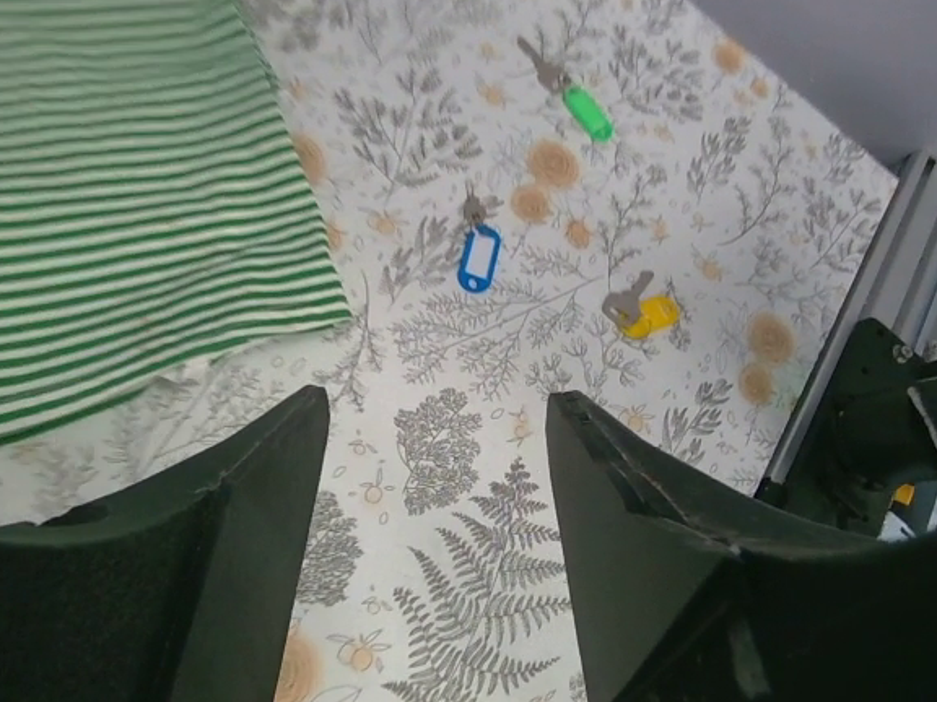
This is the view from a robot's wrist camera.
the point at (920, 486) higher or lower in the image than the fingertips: Lower.
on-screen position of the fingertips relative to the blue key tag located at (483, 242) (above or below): Below.
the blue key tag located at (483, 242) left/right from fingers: Right: 0.03 metres.
